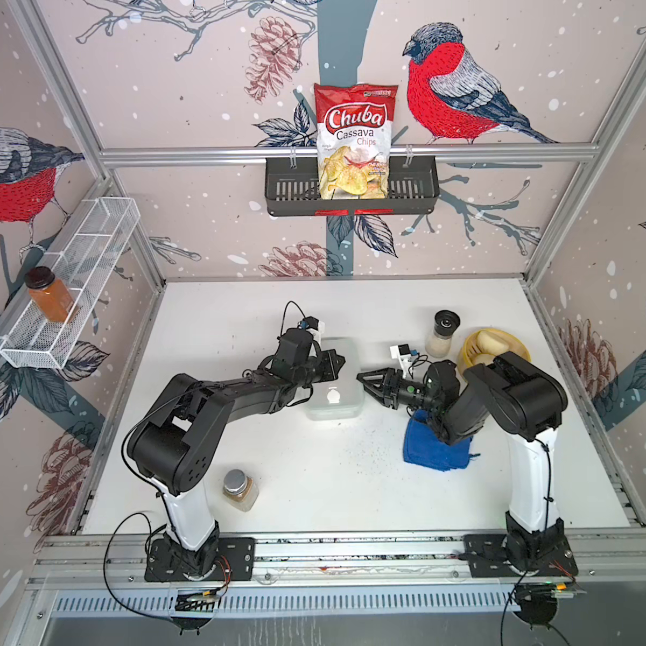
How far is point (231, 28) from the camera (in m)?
0.780
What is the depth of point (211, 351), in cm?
106.7
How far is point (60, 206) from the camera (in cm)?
84.1
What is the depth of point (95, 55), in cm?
79.4
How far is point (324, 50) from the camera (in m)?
0.818
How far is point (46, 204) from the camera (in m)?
0.802
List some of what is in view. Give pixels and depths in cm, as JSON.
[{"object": "salt grinder black top", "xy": [447, 322], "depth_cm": 97.7}, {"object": "orange sauce bottle black cap", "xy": [49, 295], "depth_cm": 67.3}, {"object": "small jar silver lid", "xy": [236, 482], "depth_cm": 74.0}, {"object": "aluminium front rail", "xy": [118, 557], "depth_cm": 76.1}, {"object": "red cassava chips bag", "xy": [353, 122], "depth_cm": 86.5}, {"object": "aluminium horizontal frame bar", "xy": [109, 155], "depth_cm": 94.2}]
